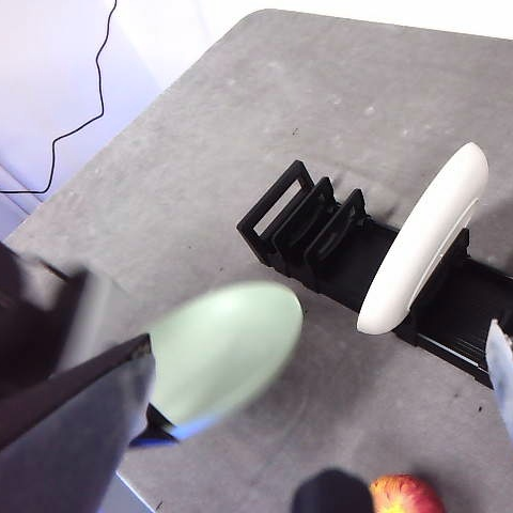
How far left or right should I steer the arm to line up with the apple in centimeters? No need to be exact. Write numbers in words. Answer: right: six centimetres
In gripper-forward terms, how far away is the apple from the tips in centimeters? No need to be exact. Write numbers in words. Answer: sixteen centimetres
